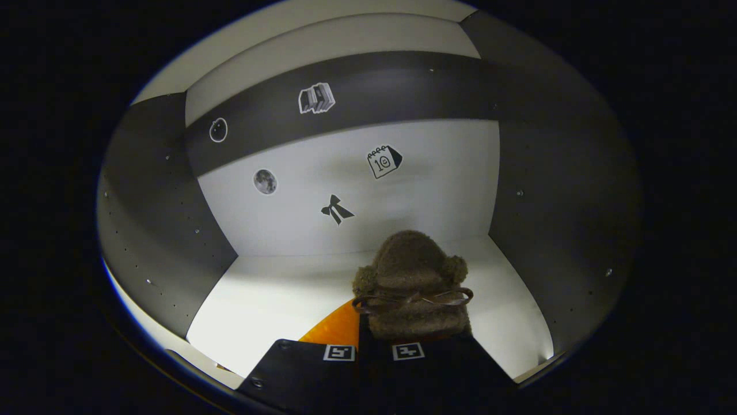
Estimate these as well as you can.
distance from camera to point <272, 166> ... 0.226 meters
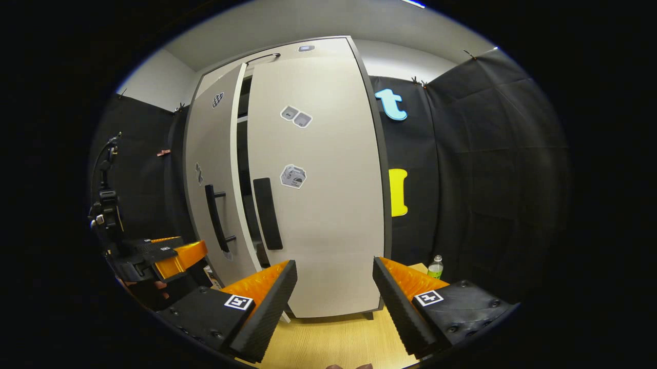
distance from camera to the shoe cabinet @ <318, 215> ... 0.323 meters
